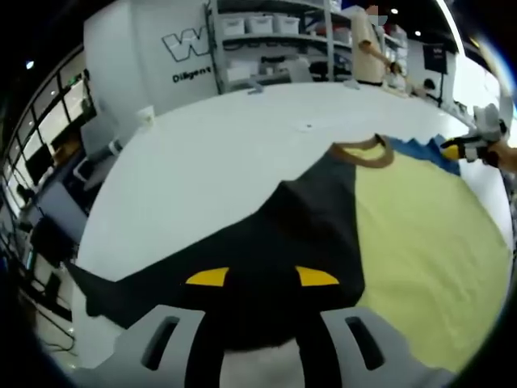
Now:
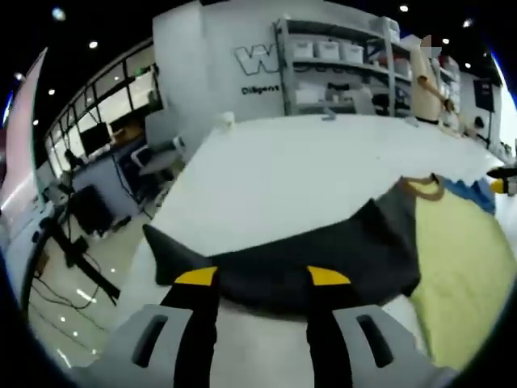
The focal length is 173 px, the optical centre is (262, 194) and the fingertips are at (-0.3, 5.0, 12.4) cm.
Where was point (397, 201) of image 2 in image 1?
[328, 176]
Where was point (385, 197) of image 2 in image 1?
[308, 175]
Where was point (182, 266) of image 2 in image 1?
[93, 296]
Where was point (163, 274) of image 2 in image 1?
[90, 306]
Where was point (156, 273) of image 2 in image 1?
[86, 306]
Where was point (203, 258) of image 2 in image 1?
[112, 283]
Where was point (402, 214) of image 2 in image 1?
[335, 192]
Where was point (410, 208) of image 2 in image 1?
[348, 182]
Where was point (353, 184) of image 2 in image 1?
[271, 163]
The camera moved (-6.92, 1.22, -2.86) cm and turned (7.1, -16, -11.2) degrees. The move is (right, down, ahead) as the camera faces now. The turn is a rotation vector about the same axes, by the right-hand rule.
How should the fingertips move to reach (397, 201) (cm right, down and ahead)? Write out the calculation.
Same point in image 1: (328, 176)
Lens distortion: too large to triangulate
Estimated depth ≈ 20.8 cm
Right of the camera ≈ 21.0 cm
Down from the camera ≈ 1.1 cm
From the fingertips = (right, down, depth) − fingertips = (21.0, 1.1, 20.8) − (-0.3, 5.0, 12.4) = (21.3, -3.9, 8.4) cm
Would the fingertips close on that exact spot? no
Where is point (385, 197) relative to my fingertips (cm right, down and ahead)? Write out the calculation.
Same point in image 1: (308, 175)
Lens distortion: too large to triangulate
Estimated depth ≈ 22.0 cm
Right of the camera ≈ 19.2 cm
Down from the camera ≈ 0.5 cm
From the fingertips = (right, down, depth) − fingertips = (19.2, 0.5, 22.0) − (-0.3, 5.0, 12.4) = (19.5, -4.5, 9.6) cm
Would the fingertips close on that exact spot? no
